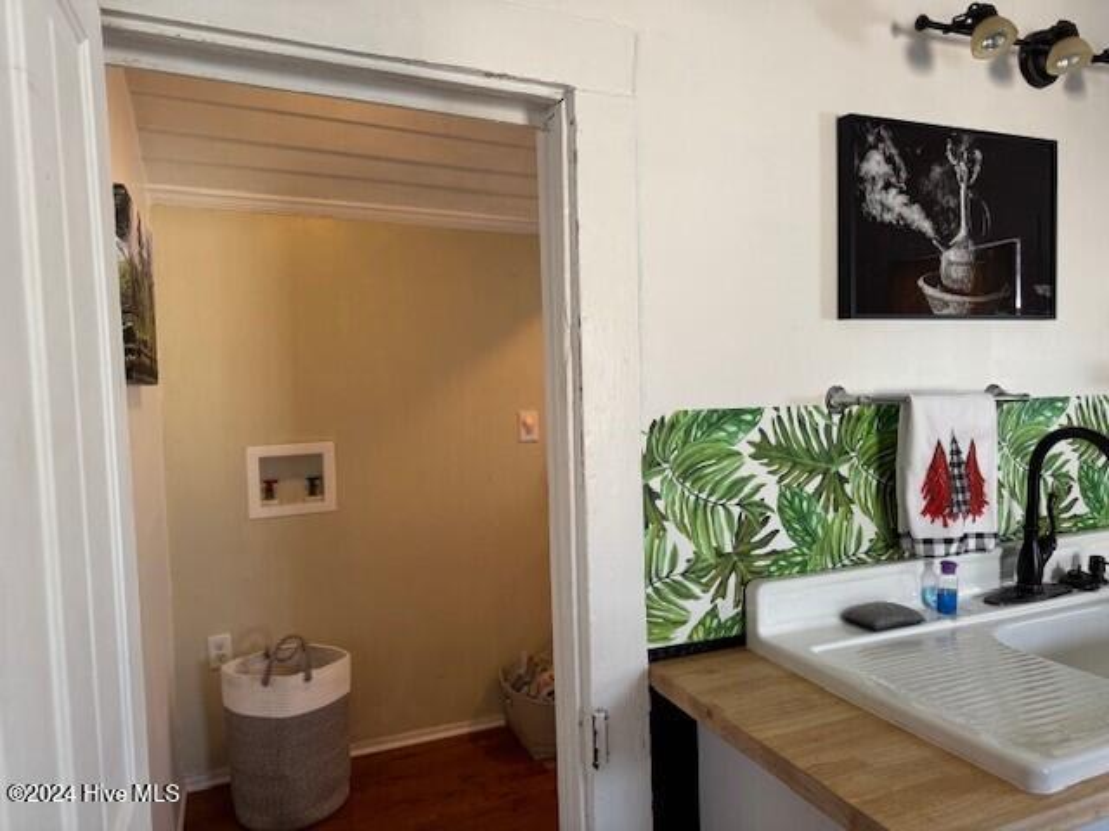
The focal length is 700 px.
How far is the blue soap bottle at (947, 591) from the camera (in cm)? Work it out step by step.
Edge pixels: (947, 558), (947, 616)
True size ≈ 10.4 cm
Size in pixels = 616 - 558 = 58 px
Depth = focal length · true size / size in pixels = 700 · 10.4 / 58 = 125.5 cm
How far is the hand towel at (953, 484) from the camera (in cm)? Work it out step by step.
Edge pixels: (946, 392), (945, 557)
True size ≈ 30.1 cm
Size in pixels = √((946 - 945)² + (557 - 392)²) = 165 px
Depth = focal length · true size / size in pixels = 700 · 30.1 / 165 = 127.7 cm
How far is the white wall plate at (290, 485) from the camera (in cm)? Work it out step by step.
Edge pixels: (246, 480), (336, 480)
True size ≈ 31.5 cm
Size in pixels = 336 - 246 = 90 px
Depth = focal length · true size / size in pixels = 700 · 31.5 / 90 = 245.0 cm
